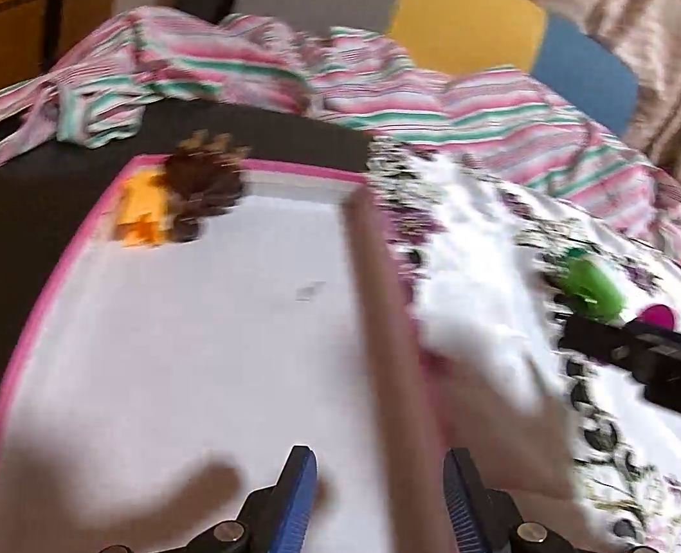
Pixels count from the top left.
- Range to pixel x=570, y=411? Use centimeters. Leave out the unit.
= 22.9
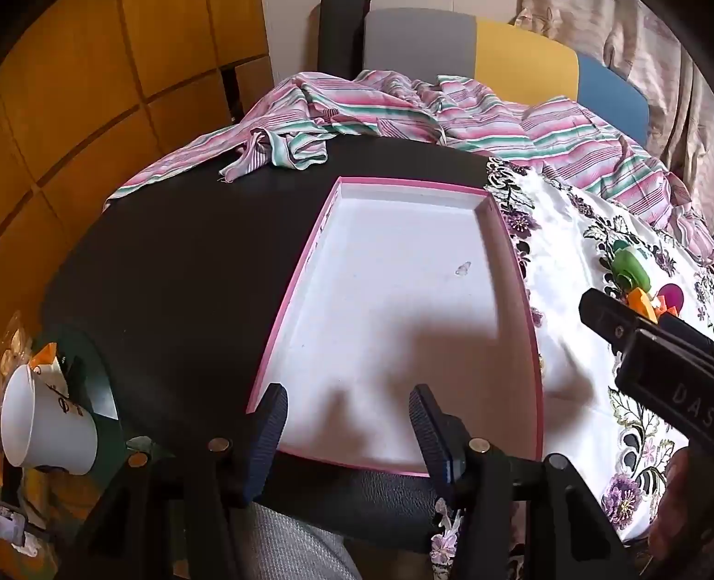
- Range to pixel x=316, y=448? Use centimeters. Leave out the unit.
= 16.8
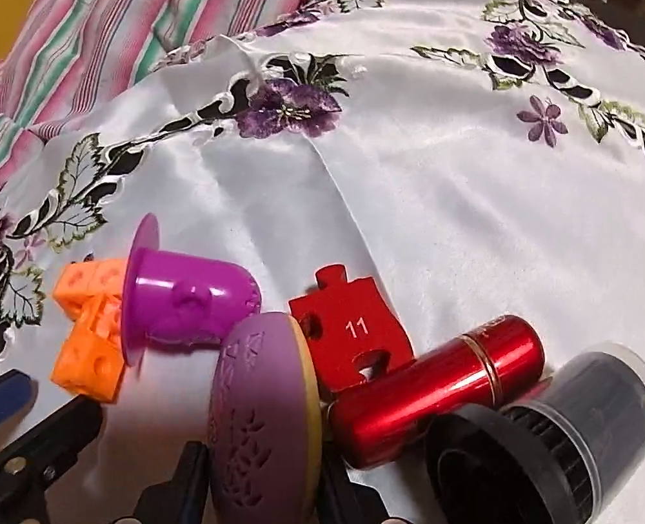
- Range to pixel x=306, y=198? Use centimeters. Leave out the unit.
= 17.9
